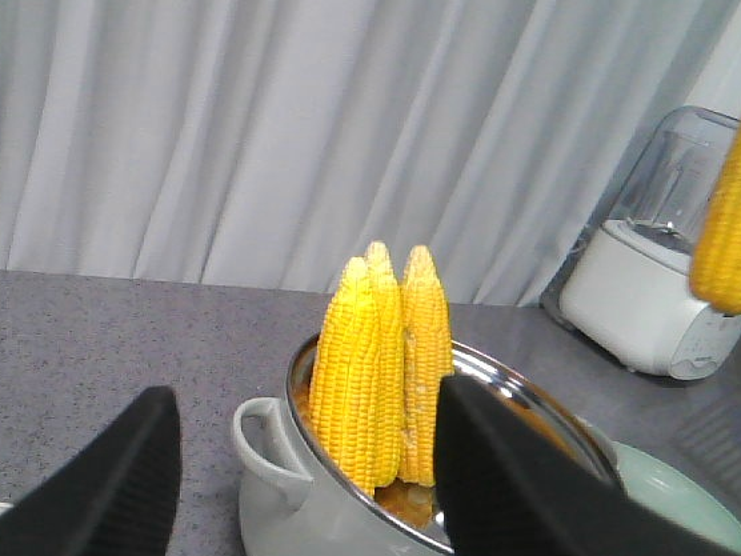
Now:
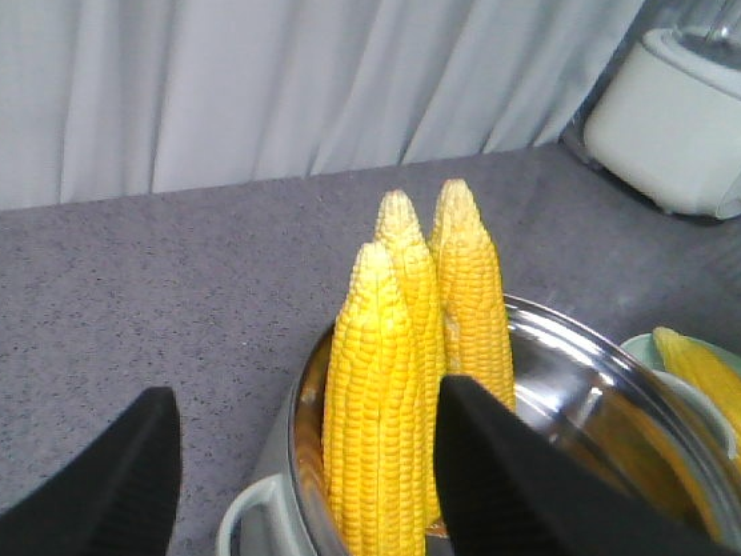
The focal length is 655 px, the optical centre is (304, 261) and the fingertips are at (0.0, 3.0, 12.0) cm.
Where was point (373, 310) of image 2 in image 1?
[352, 294]
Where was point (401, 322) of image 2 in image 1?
[371, 304]
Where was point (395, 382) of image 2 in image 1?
[362, 340]
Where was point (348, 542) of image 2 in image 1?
[320, 449]
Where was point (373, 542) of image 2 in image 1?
[337, 450]
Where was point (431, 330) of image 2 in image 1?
[393, 332]
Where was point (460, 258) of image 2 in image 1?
[419, 293]
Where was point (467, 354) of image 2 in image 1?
[420, 361]
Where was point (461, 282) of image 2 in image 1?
[418, 309]
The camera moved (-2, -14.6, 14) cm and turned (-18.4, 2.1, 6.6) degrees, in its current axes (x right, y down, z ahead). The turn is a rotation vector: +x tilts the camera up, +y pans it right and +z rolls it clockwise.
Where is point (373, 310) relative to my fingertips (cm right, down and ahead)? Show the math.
Match in image 1: (352, 294)
Lens distortion: small
Without the rotation = (352, 294) rotated by (18.4, -2.1, -6.6) degrees = (320, 75)
Parallax in y = 75 - 310 = -235 px
Pixels from centre = 75 - 261 = -186 px
Depth = (focal length · move down - pixels from centre · move ahead) / parallax = (655 · (-14.6) - (-186) · 14) / (-235) = (-9563 - (-2604)) / (-235) = -6959 / (-235) = 29.6 cm
Right of the camera = (x - centre x) · depth / focal length = (373 - 304) · 29.6 / 655 = 3.1 cm
Down from the camera = (y - centre y) · depth / focal length = (310 - 261) · 29.6 / 655 = 2.2 cm
Offset = (right, down, depth) - fingertips = (3.1, 2.2, 29.6) - (0.0, 3.0, 12.0) = (3.1, -0.8, 17.6) cm
Is that point where the fingertips would close? no
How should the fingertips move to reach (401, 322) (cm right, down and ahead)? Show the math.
Match in image 1: (371, 304)
Lens distortion: small
Without the rotation = (371, 304) rotated by (18.4, -2.1, -6.6) degrees = (341, 84)
Parallax in y = 84 - 322 = -238 px
Pixels from centre = 84 - 261 = -177 px
Depth = (focal length · move down - pixels from centre · move ahead) / parallax = (655 · (-14.6) - (-177) · 14) / (-238) = (-9563 - (-2478)) / (-238) = -7085 / (-238) = 29.8 cm
Right of the camera = (x - centre x) · depth / focal length = (401 - 304) · 29.8 / 655 = 4.4 cm
Down from the camera = (y - centre y) · depth / focal length = (322 - 261) · 29.8 / 655 = 2.8 cm
Offset = (right, down, depth) - fingertips = (4.4, 2.8, 29.8) - (0.0, 3.0, 12.0) = (4.4, -0.2, 17.8) cm
Is that point where the fingertips would close? no
